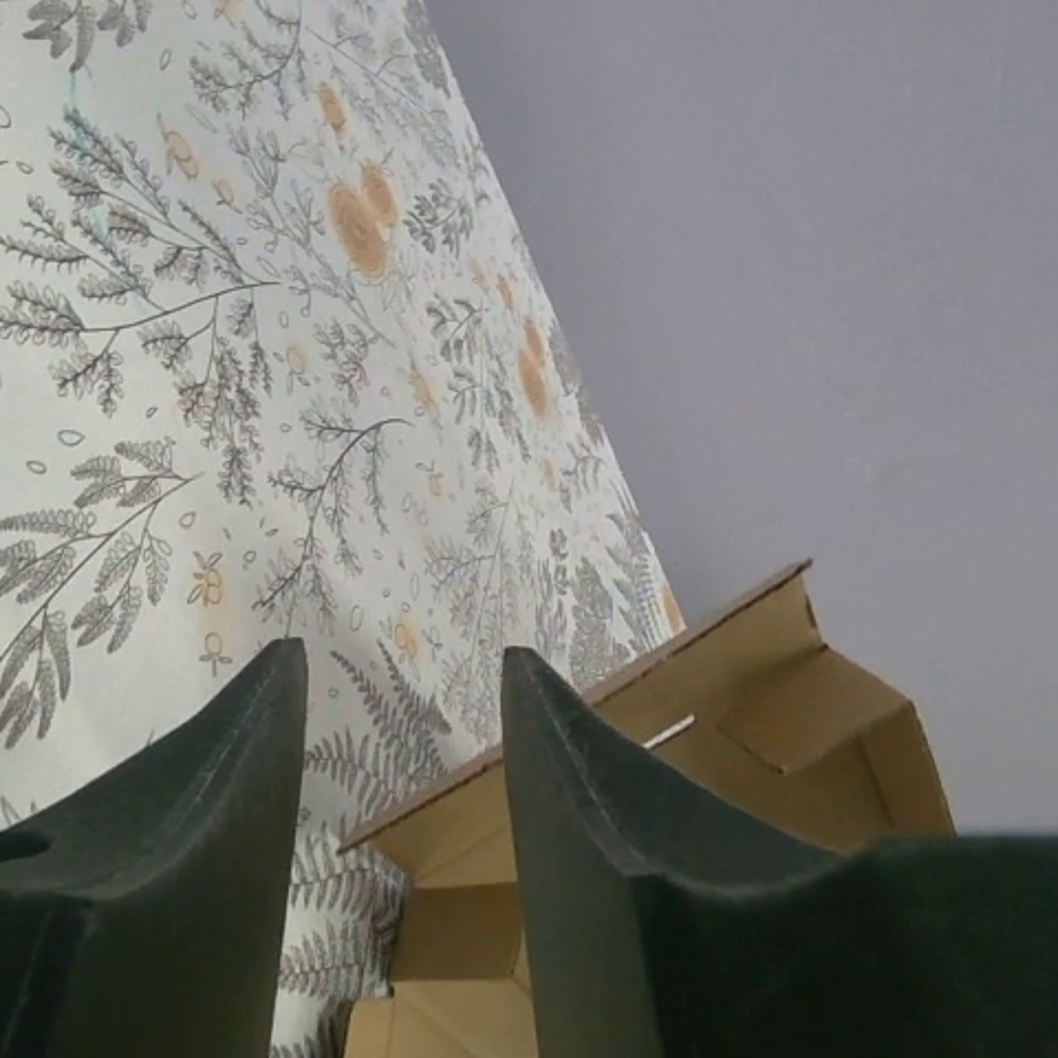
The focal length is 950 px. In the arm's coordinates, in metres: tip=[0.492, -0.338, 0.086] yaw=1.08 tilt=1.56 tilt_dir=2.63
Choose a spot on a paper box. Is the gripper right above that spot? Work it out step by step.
Paper box: at (743, 699)
Spot straight below the gripper: (74, 762)
Gap right in the image ≈ 0.122 m
Gap up in the image ≈ 0.043 m
Image right, in the arm's axes = (cos(yaw), sin(yaw)) = (cos(1.08), sin(1.08)) = (0.471, 0.882)
Image up, in the arm's axes = (-sin(yaw), cos(yaw)) = (-0.882, 0.471)
Move = gap right * image right + gap up * image up = 0.122 * (0.471, 0.882) + 0.043 * (-0.882, 0.471) = (0.020, 0.128) m
Goal = tip + move = (0.492, -0.338) + (0.020, 0.128) = (0.512, -0.210) m
Distance to move = sqrt(0.020^2 + 0.128^2) = 0.130 m
Lined up (within 0.02 m)? 0.130 >= 0.02, so no
